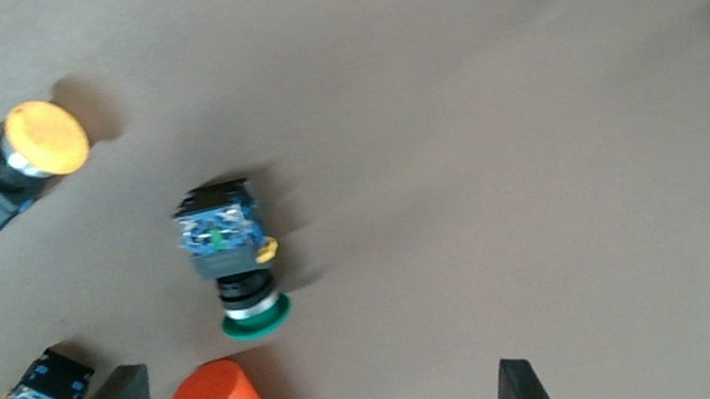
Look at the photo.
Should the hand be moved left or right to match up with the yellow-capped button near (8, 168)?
Left, as far as I can tell.

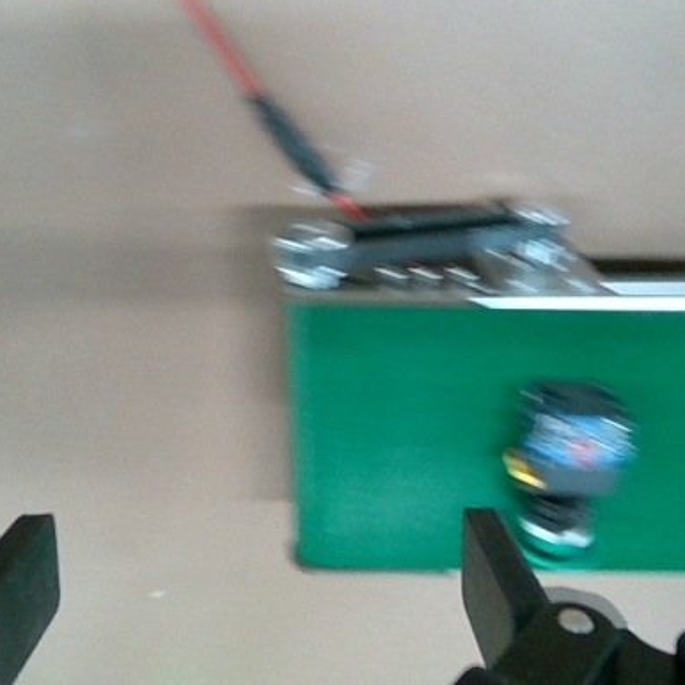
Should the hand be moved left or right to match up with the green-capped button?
Right, as far as I can tell.

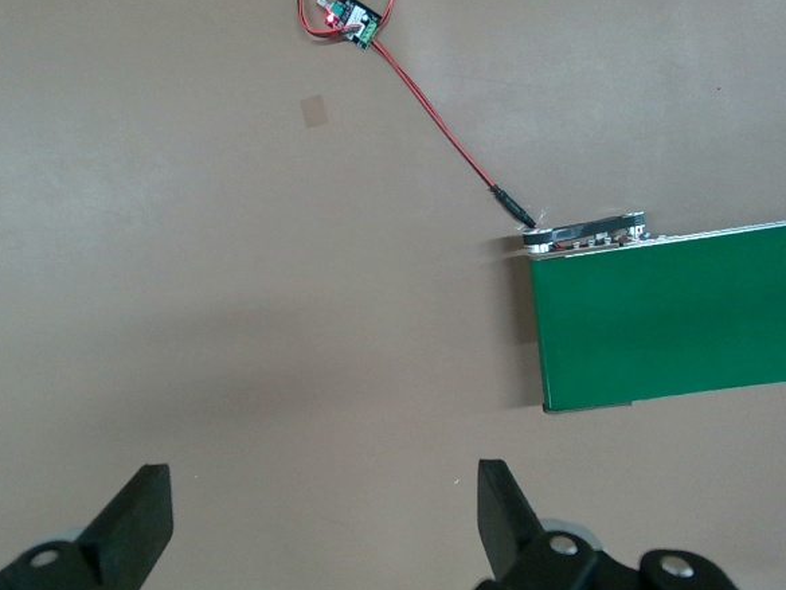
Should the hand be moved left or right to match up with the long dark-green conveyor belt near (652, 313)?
Right, as far as I can tell.

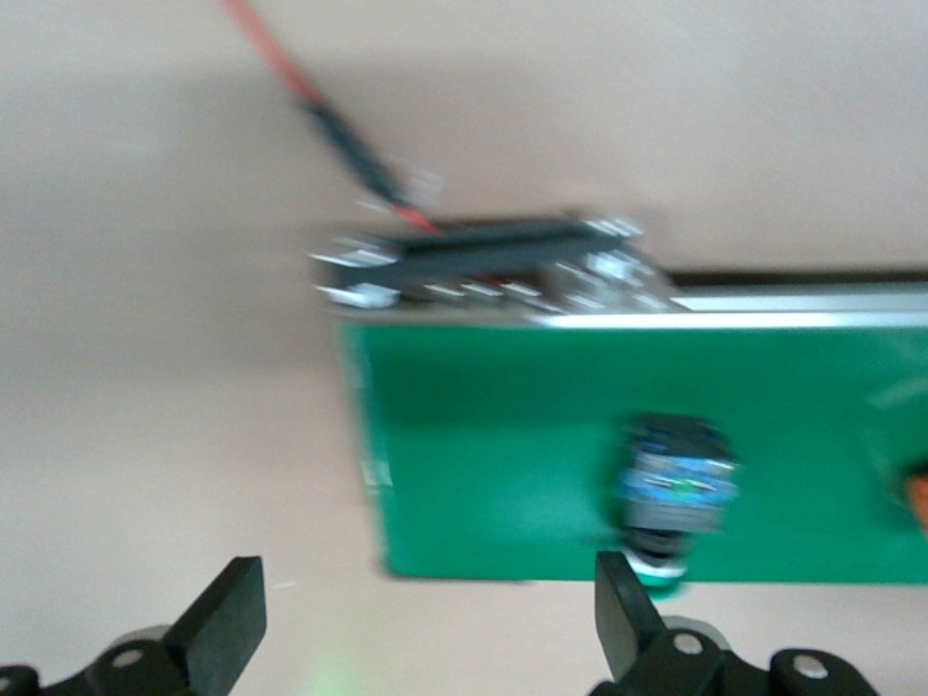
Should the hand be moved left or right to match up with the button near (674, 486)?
Right, as far as I can tell.

